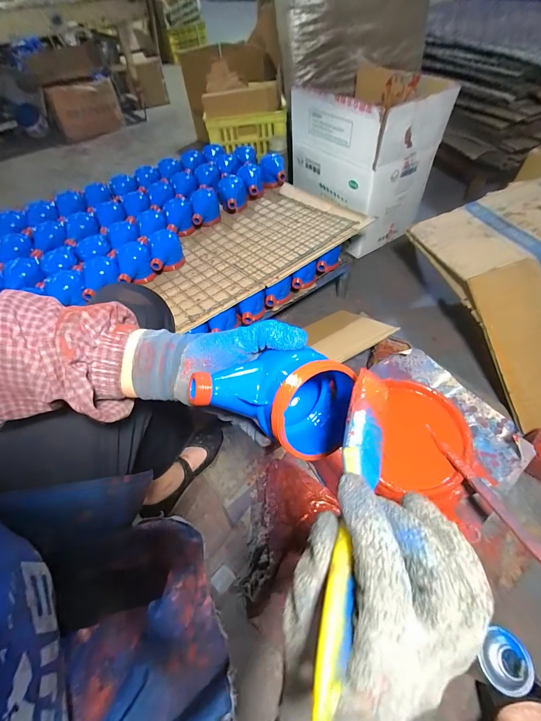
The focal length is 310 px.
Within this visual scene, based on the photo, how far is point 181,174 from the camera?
100.3cm

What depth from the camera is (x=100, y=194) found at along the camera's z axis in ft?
3.178

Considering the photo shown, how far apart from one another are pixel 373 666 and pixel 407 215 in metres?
1.257

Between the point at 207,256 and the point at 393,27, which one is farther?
the point at 393,27

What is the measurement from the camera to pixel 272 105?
125.5 centimetres

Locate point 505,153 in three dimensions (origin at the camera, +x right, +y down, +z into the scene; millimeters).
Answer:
(841, -741, 1123)

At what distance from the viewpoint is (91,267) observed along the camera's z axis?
2.512 ft

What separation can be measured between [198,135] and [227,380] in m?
2.168

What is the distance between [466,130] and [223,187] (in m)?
0.916

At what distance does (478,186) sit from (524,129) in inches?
7.94

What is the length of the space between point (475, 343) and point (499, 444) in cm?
53.5

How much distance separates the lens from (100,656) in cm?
26.7

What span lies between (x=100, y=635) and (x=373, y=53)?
5.535ft

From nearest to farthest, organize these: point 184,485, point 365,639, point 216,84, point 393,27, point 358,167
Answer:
point 365,639 < point 184,485 < point 358,167 < point 393,27 < point 216,84

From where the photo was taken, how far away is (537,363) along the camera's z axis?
0.694 metres

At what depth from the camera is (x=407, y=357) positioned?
0.584 meters

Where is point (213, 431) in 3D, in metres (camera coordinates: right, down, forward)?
(-0.135, 0.169, 0.746)

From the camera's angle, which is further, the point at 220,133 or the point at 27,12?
the point at 27,12

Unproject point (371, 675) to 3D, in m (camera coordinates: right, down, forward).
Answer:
(0.041, 0.127, 0.126)

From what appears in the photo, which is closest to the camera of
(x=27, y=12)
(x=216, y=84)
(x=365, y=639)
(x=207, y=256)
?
(x=365, y=639)

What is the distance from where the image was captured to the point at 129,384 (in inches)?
10.94

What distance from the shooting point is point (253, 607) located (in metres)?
0.563
